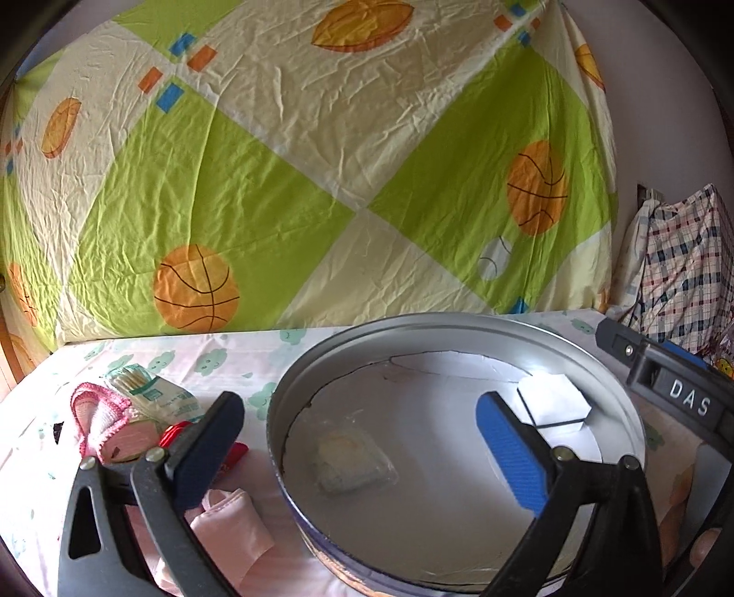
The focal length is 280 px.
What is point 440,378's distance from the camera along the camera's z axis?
0.283 meters

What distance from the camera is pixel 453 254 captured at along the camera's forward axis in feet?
1.314

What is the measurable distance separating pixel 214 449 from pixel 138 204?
394mm

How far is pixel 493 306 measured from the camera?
1.419 feet

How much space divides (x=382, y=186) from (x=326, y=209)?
3.11 inches

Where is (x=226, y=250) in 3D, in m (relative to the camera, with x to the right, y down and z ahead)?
(-0.178, -0.085, 0.341)

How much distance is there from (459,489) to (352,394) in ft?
0.442

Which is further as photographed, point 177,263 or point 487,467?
point 177,263

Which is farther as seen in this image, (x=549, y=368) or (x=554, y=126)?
(x=554, y=126)

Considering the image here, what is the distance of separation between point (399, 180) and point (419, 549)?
1.256 ft

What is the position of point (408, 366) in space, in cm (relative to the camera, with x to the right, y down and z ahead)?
(5.4, 5.7, 30.1)

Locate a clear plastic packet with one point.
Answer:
[351, 464]

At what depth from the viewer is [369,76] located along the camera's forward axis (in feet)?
0.874

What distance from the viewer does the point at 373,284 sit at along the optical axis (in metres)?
0.412

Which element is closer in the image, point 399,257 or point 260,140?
point 260,140

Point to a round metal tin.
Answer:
(620,404)

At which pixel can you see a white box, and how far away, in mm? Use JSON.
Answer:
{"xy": [553, 404], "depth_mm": 186}

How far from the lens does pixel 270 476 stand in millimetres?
182

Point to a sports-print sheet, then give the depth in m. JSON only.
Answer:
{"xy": [275, 184], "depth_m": 0.313}

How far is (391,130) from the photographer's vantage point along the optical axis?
302mm

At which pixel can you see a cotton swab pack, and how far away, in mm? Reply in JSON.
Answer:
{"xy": [152, 395], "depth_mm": 195}

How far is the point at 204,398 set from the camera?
271 millimetres

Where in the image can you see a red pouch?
(233, 454)
